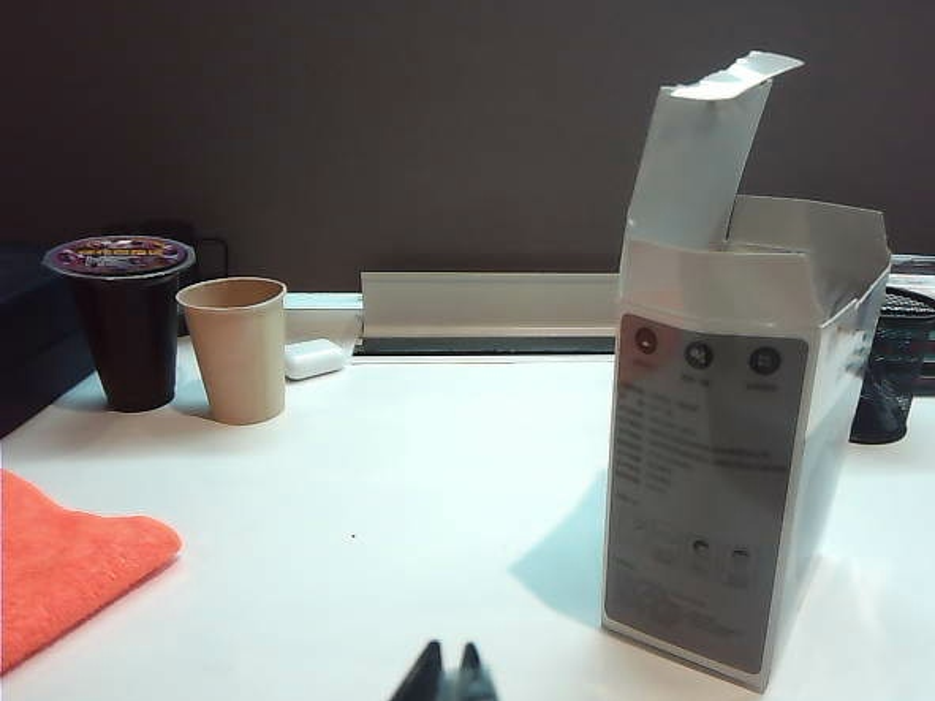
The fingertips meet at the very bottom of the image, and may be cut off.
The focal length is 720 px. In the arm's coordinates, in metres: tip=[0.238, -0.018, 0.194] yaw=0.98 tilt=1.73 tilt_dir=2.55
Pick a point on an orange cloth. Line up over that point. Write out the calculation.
Orange cloth: at (71, 562)
Where the gripper would land: below the picture
Offset right in the picture ≈ -0.220 m
Offset up in the picture ≈ 0.235 m
Picture right, in the arm's axes = (cos(yaw), sin(yaw)) = (cos(0.98), sin(0.98)) = (0.557, 0.830)
Picture up, in the arm's axes = (-sin(yaw), cos(yaw)) = (-0.830, 0.557)
Move = offset right × picture right + offset up × picture up = -0.220 × (0.557, 0.830) + 0.235 × (-0.830, 0.557) = (-0.318, -0.052) m
New position = tip + move = (0.238, -0.018) + (-0.318, -0.052) = (-0.080, -0.070) m
Length of the move = √((-0.318)² + (-0.052)²) = 0.322 m
Lined up before the move (within 0.02 m)? 0.322 ≥ 0.02, so no
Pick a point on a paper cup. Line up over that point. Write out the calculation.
Paper cup: at (233, 315)
Where the gripper would land: below the picture
Offset right in the picture ≈ -0.189 m
Offset up in the picture ≈ 0.397 m
Picture right, in the arm's axes = (cos(yaw), sin(yaw)) = (cos(0.98), sin(0.98)) = (0.557, 0.830)
Picture up, in the arm's axes = (-sin(yaw), cos(yaw)) = (-0.830, 0.557)
Move = offset right × picture right + offset up × picture up = -0.189 × (0.557, 0.830) + 0.397 × (-0.830, 0.557) = (-0.435, 0.064) m
New position = tip + move = (0.238, -0.018) + (-0.435, 0.064) = (-0.197, 0.046) m
Length of the move = √((-0.435)² + 0.064²) = 0.440 m
Lined up before the move (within 0.02 m)? 0.440 ≥ 0.02, so no
